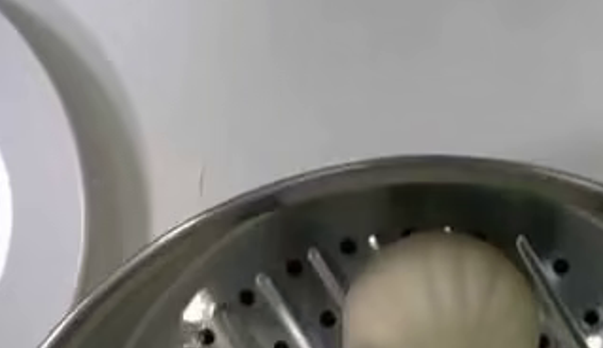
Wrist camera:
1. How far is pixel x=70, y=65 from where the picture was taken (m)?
roughly 0.419 meters
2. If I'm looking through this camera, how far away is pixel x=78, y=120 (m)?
roughly 0.418 meters
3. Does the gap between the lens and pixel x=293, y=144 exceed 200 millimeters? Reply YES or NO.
YES
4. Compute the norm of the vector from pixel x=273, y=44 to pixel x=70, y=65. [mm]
roughly 123 millimeters
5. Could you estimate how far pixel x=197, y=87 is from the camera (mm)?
roughly 409 millimeters
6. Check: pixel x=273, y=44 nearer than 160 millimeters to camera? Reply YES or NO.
NO
